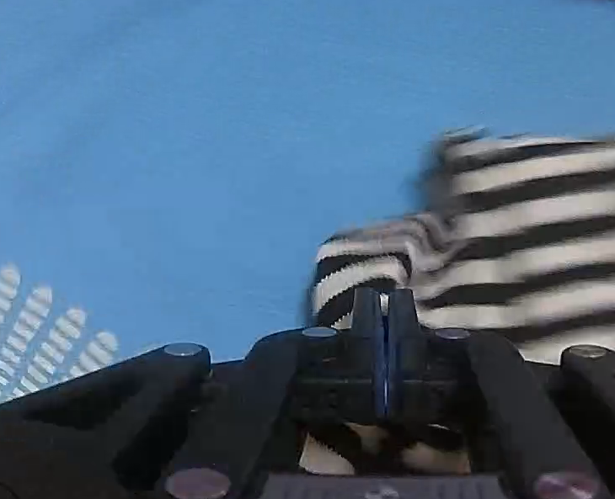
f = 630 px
Looking at this photo, would you say pixel (x=215, y=76) is nearer to the camera than pixel (x=248, y=217)? (yes/no)
Answer:
no
Looking at this photo, what's the depth of pixel (x=219, y=10)?
Answer:
0.317 m
Looking at this photo, what's the depth of pixel (x=1, y=215)?
Answer:
0.229 m
Would you say pixel (x=54, y=333) is behind pixel (x=271, y=75), depth-wise, from the camera's view? (yes/no)
Answer:
no
